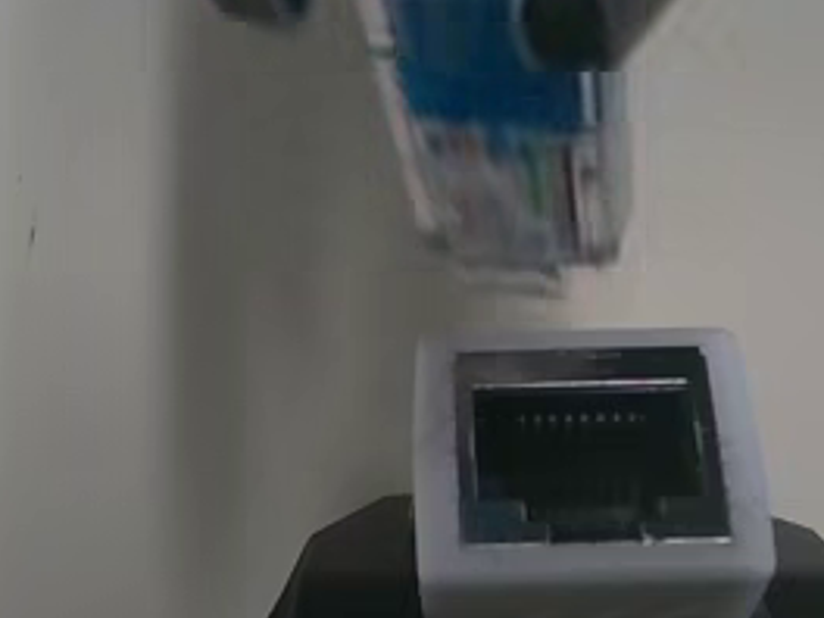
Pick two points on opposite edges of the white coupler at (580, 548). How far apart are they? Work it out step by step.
Real span ≈ 2.0 cm
Endpoints: (420, 557), (769, 538)
Apparent span = √((769 - 420)² + (557 - 538)²) = 350 px
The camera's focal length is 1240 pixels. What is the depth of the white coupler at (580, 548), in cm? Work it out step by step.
Depth = focal length · real span / apparent span = 1240 · 2.0 / 350 = 7.1 cm
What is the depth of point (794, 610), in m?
0.075
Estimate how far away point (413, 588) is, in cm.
7.8
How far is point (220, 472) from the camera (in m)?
0.105
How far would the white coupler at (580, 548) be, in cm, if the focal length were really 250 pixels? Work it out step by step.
Depth = focal length · real span / apparent span = 250 · 2.0 / 350 = 1.4 cm
